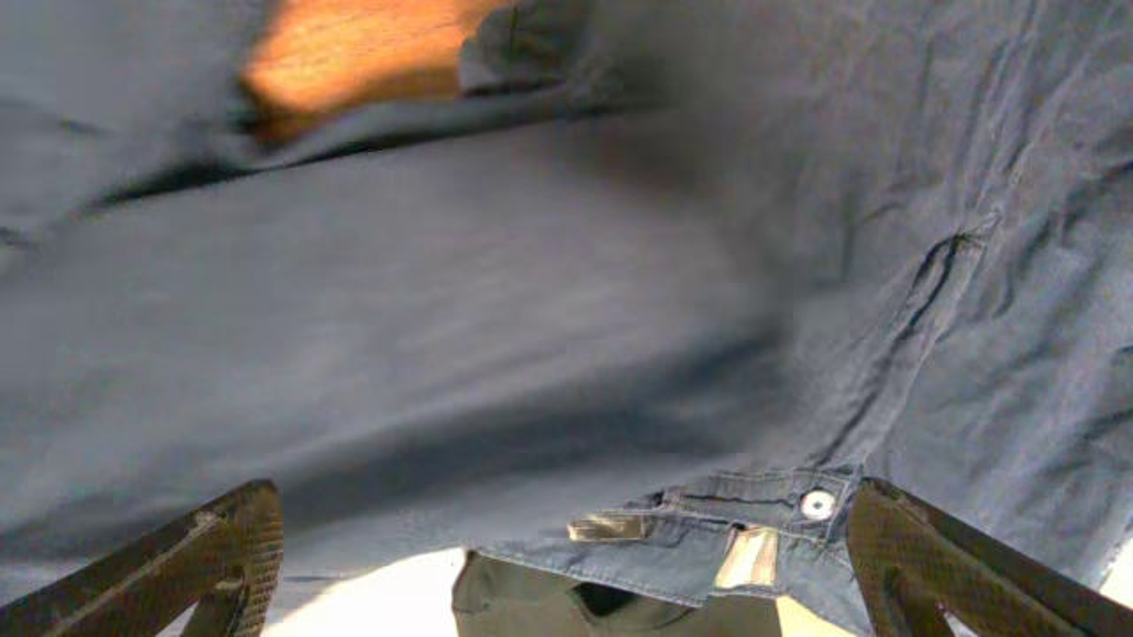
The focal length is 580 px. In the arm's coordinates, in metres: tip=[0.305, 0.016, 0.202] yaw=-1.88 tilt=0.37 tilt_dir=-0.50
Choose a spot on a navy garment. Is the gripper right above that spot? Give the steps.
Navy garment: at (517, 306)
Where the gripper would land: (534, 366)
Offset right in the image ~ -0.008 m
Offset up in the image ~ 0.028 m
Image right, in the arm's axes = (cos(yaw), sin(yaw)) = (cos(-1.88), sin(-1.88)) = (-0.304, -0.953)
Image up, in the arm's axes = (-sin(yaw), cos(yaw)) = (0.953, -0.304)
Move = offset right * image right + offset up * image up = -0.008 * (-0.304, -0.953) + 0.028 * (0.953, -0.304) = (0.029, -0.001) m
Target = tip + move = (0.305, 0.016) + (0.029, -0.001) = (0.334, 0.015) m
Length of the move = sqrt(0.029**2 + (-0.001)**2) = 0.029 m
Lined up (within 0.02 m)? 0.029 >= 0.02, so no
